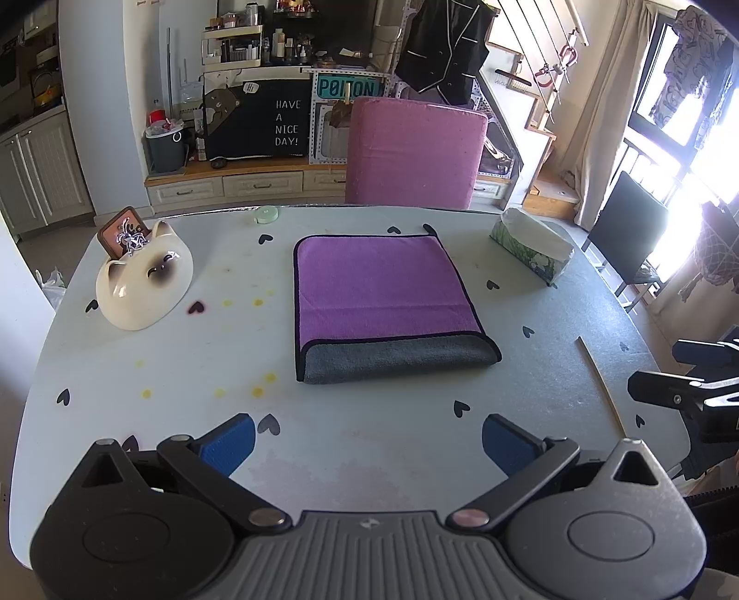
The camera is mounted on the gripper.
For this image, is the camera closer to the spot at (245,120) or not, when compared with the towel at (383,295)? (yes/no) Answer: no
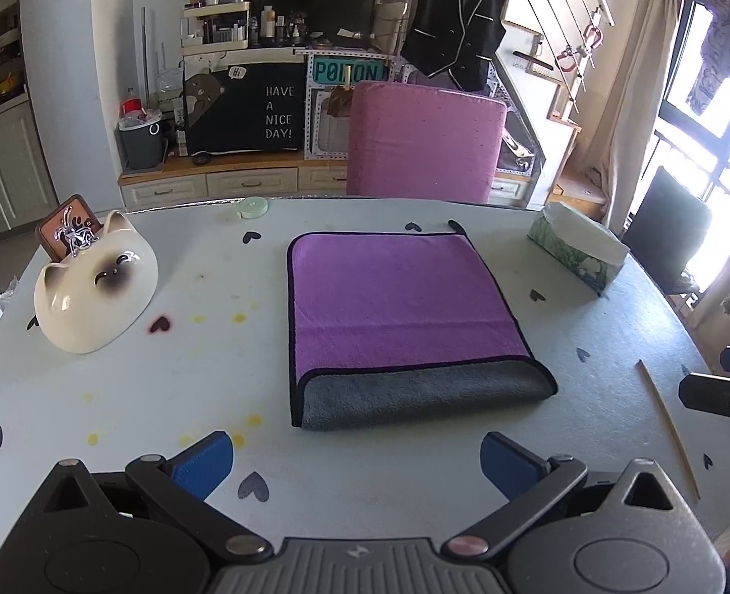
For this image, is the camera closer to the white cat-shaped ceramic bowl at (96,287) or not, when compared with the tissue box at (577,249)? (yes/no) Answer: yes
